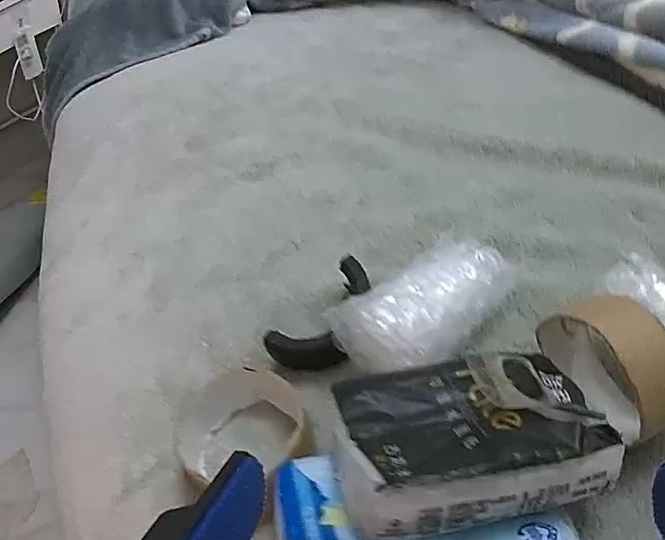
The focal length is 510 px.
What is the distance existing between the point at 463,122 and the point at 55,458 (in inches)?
13.19

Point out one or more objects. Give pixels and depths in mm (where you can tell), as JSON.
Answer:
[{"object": "cardboard tape roll", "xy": [624, 367], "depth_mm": 123}, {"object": "bed", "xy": [376, 168], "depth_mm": 312}, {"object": "black-and-white packet", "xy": [477, 441], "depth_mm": 117}, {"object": "flatter tape ring", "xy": [239, 416]}]

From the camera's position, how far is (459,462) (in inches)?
4.42

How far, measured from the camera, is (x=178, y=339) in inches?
8.89

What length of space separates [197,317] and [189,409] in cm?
6.0

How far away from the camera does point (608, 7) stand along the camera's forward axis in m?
0.421

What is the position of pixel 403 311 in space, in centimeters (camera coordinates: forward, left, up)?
(16.8, -2.4, -1.4)

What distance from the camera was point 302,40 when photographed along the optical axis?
25.35 inches

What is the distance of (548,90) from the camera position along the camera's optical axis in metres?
0.395

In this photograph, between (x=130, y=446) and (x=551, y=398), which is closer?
(x=551, y=398)

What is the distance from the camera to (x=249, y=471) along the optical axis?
0.356 feet

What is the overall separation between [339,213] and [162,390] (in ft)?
0.434

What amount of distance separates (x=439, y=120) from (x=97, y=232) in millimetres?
260

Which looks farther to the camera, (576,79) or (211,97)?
(211,97)

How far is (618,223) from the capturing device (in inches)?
9.23

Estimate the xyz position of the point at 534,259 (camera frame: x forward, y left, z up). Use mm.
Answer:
(221, -92, 6)

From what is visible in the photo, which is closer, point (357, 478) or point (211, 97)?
point (357, 478)

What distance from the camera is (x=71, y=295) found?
11.47 inches
